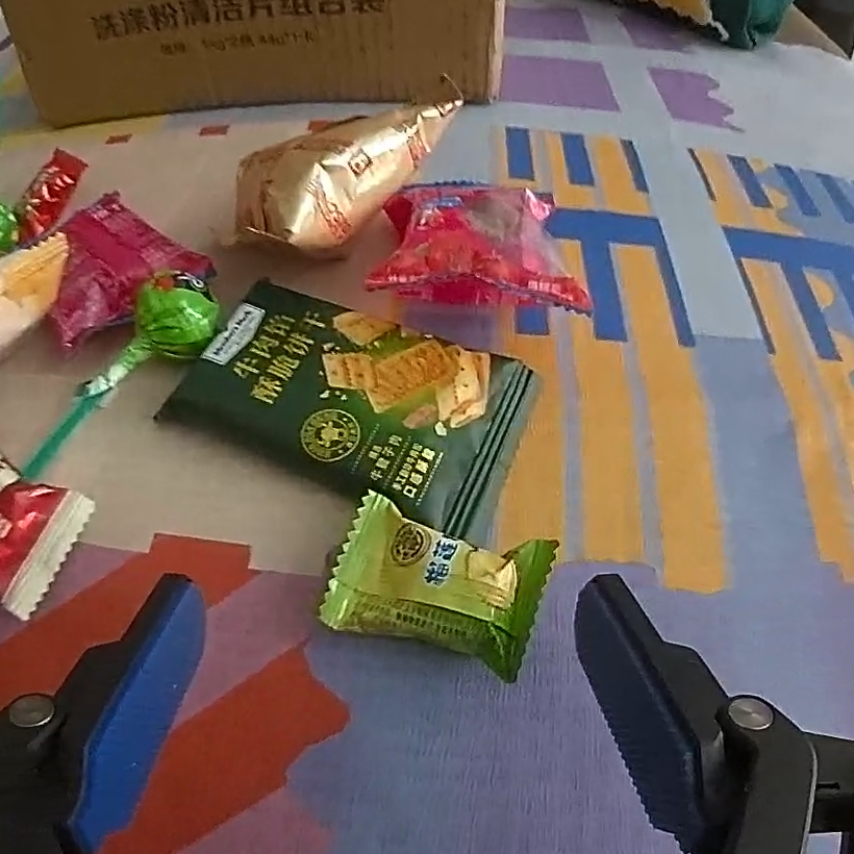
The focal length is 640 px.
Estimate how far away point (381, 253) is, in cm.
20.2
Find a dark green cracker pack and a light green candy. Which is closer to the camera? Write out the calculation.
Dark green cracker pack: pixel (361, 408), depth ≈ 15.5 cm
Light green candy: pixel (433, 584), depth ≈ 12.4 cm
Comparison: 12.4 < 15.5
Answer: light green candy
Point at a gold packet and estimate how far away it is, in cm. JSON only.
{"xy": [338, 179], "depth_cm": 16.7}
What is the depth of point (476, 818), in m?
0.11
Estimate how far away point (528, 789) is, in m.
0.11
